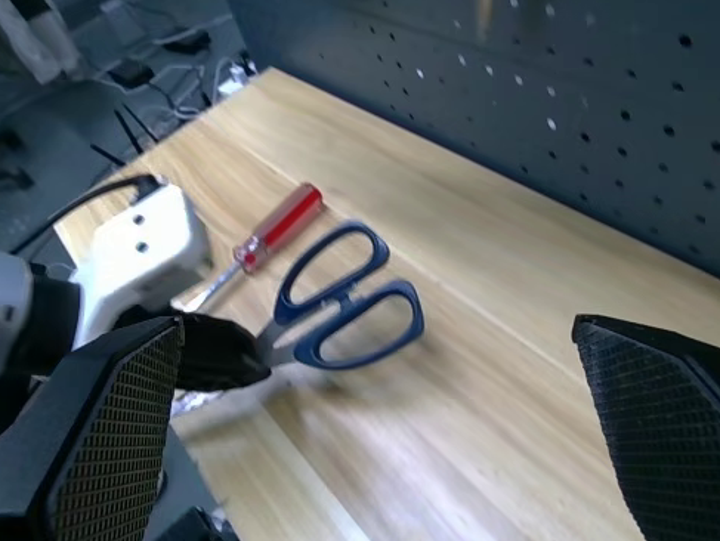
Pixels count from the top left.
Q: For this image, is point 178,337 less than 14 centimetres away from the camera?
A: yep
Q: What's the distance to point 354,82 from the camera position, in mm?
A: ~521 millimetres
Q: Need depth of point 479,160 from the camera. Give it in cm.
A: ~44.5 centimetres
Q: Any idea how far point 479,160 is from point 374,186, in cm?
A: ~8.2 centimetres
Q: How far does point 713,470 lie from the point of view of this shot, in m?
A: ~0.071 metres
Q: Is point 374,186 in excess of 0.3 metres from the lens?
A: yep
